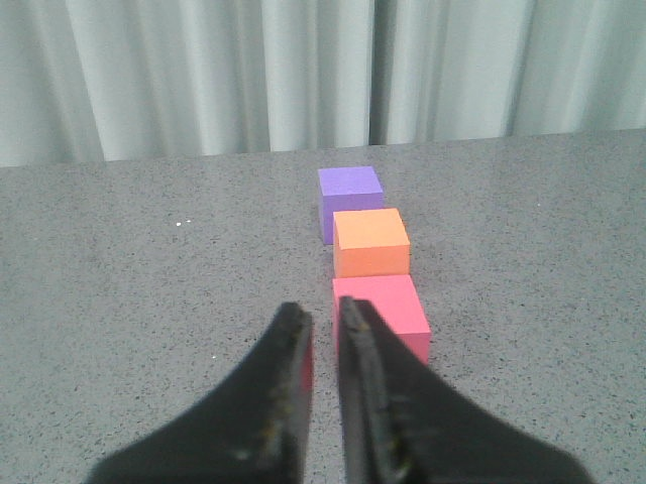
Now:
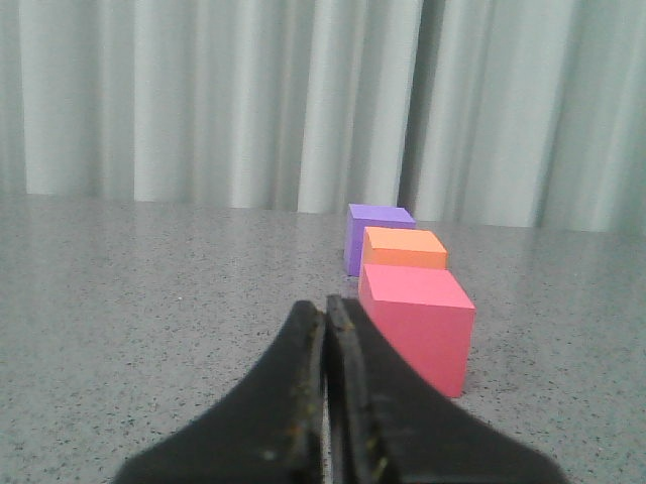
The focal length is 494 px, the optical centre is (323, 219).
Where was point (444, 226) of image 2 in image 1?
[416, 150]
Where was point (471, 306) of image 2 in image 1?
[428, 328]
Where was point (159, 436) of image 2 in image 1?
hidden
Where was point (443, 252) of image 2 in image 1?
[407, 244]
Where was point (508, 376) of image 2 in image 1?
[465, 358]
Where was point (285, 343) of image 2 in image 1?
on the gripper
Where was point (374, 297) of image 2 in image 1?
hidden
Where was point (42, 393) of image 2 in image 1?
[72, 445]
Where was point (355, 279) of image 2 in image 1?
[331, 249]
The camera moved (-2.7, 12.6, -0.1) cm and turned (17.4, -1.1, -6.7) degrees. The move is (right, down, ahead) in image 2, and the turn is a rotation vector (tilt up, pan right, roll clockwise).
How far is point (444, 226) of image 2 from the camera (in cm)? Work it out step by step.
In image 1: (416, 150)
Lens distortion: small
With the camera's turn undone = (416, 150) rotated by (-17.4, 1.1, 6.7) degrees = (425, 313)
Parallax in y = 313 − 226 = 87 px
Pixels from centre = 313 − 219 = 94 px
Depth = (focal length × move down − pixels from centre × move ahead) ÷ parallax = (494 × 12.6 − 94 × (-0.1)) ÷ 87 = (6224.4 − (-9.4)) ÷ 87 = 6233.8 ÷ 87 = 71.7 cm
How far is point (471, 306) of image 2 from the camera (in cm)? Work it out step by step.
In image 1: (428, 328)
Lens distortion: small
With the camera's turn undone = (428, 328) rotated by (-17.4, 1.1, 6.7) degrees = (428, 518)
Parallax in y = 518 − 306 = 212 px
Pixels from centre = 518 − 219 = 299 px
Depth = (focal length × move down − pixels from centre × move ahead) ÷ parallax = (494 × 12.6 − 299 × (-0.1)) ÷ 212 = (6224.4 − (-29.9)) ÷ 212 = 6254.3 ÷ 212 = 29.5 cm
